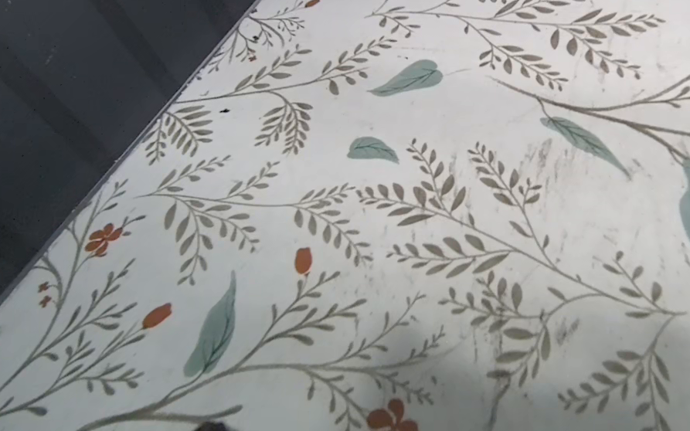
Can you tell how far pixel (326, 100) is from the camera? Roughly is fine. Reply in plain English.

The z-distance from the camera to pixel (326, 100) is 0.24 meters.

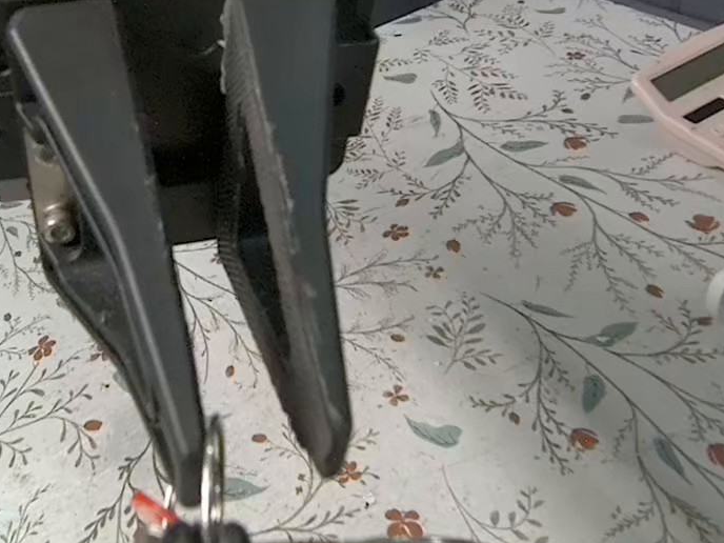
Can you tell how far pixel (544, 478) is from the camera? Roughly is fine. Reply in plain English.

The z-distance from the camera to pixel (544, 478) is 0.36 meters.

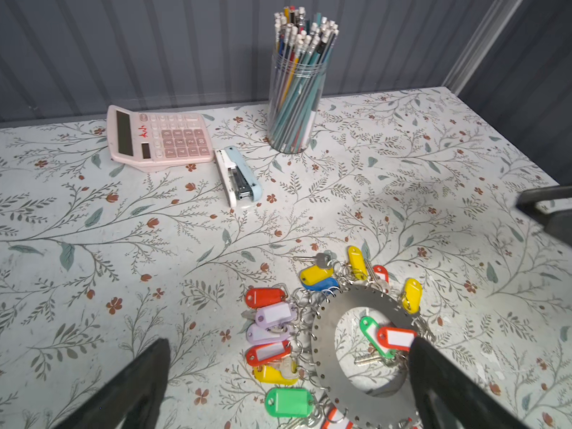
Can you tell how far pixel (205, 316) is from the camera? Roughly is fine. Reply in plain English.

The z-distance from the camera to pixel (205, 316) is 0.28 meters.

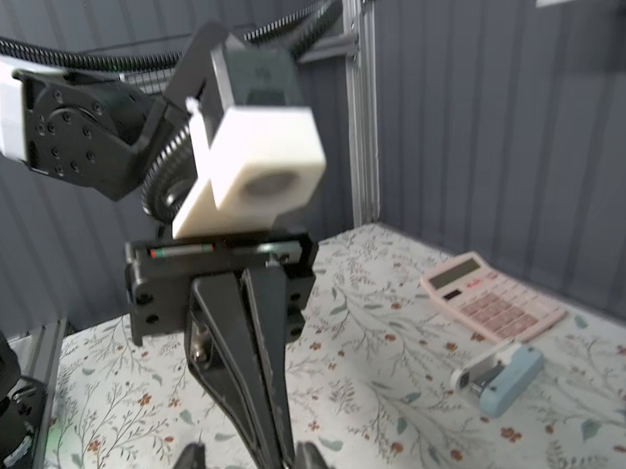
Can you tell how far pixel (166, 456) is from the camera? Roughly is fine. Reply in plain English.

The z-distance from the camera to pixel (166, 456) is 0.37 meters.

